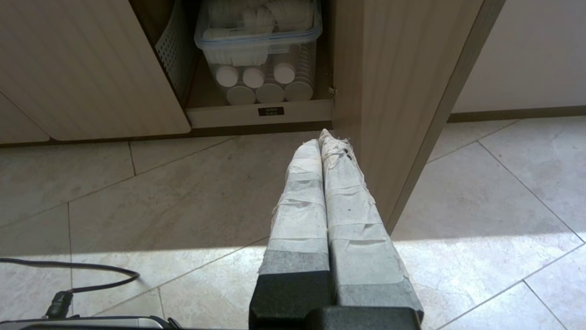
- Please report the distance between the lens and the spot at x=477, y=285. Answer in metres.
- I'd estimate 0.676 metres.
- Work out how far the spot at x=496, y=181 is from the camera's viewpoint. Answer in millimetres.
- The spot at x=496, y=181 sits about 816 millimetres away.
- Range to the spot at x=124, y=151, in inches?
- 37.5 inches, roughly.
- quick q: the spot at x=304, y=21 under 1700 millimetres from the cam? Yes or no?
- yes
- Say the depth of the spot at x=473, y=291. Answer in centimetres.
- Close to 67.0 centimetres.
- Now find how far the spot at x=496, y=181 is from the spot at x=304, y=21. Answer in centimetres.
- ~65.2 centimetres
